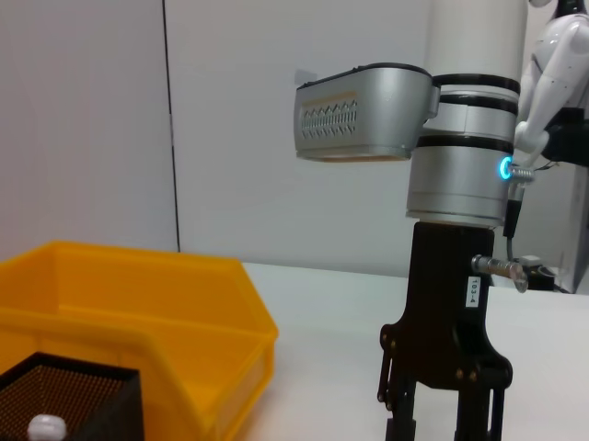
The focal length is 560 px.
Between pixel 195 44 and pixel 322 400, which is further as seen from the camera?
pixel 195 44

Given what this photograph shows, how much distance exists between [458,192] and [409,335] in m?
0.091

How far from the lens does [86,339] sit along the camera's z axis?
358mm

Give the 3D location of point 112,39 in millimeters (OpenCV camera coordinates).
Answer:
(-210, -220, 675)

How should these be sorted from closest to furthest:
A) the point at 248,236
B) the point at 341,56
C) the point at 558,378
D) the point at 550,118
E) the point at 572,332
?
1. the point at 558,378
2. the point at 572,332
3. the point at 341,56
4. the point at 248,236
5. the point at 550,118

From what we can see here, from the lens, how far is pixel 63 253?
0.509 meters

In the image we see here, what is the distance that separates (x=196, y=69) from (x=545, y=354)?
1.844 ft

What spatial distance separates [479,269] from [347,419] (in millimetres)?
210

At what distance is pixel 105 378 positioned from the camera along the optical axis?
32.4 cm

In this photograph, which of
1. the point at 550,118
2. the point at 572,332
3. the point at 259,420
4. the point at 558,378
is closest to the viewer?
the point at 259,420

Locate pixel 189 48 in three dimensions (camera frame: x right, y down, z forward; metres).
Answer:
(-0.137, -0.242, 0.780)

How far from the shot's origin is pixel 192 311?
48.1 cm

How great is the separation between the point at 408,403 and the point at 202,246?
54.8cm

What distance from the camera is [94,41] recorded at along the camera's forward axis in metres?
0.643

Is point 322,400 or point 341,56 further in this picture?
point 341,56

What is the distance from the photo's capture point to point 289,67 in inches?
29.76

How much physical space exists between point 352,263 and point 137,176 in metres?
0.320

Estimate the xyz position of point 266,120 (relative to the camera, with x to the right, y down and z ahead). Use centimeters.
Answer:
(-3.1, -14.2, 78.0)

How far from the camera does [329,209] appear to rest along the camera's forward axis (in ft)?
2.592

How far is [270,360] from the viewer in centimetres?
46.1

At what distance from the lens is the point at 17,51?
536 mm

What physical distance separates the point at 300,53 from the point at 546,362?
0.474m

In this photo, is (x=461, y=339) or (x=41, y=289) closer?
(x=461, y=339)
